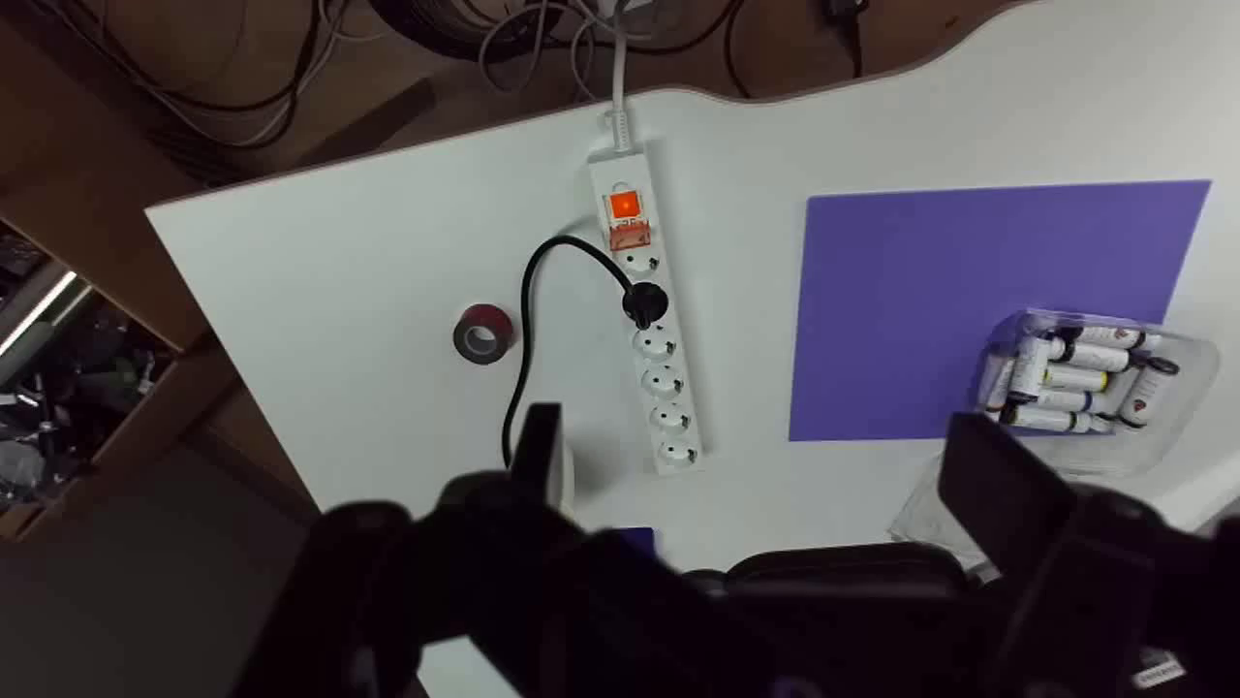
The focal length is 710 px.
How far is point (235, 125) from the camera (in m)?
1.34
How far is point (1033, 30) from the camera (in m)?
0.53
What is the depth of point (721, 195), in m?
0.60
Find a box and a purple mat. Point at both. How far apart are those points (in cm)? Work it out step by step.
Box: at (1188, 408), depth ≈ 62.0 cm
Purple mat: at (892, 311), depth ≈ 65.3 cm
Difference across the image ≈ 25.9 cm
Depth difference = 65.3 - 62.0 = 3.3 cm
Total distance = sqrt(difference across the image^2 + depth difference^2) = sqrt(25.9^2 + 3.3^2) = 26.1 cm
